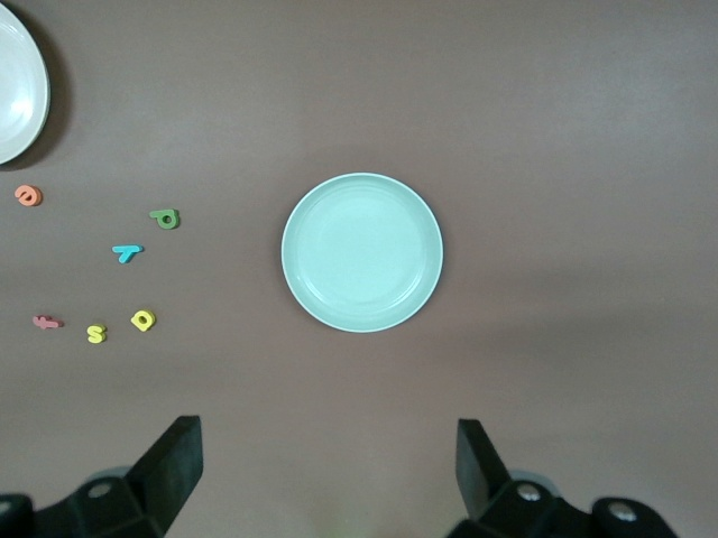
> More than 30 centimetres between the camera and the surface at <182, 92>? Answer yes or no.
Yes
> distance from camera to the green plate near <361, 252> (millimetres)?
554 millimetres
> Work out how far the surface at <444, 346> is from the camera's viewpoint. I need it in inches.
22.9 inches
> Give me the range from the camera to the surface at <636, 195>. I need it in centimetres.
54.0 centimetres
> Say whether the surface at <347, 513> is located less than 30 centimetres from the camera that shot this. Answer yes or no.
No
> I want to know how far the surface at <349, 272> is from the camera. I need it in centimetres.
55.9 centimetres
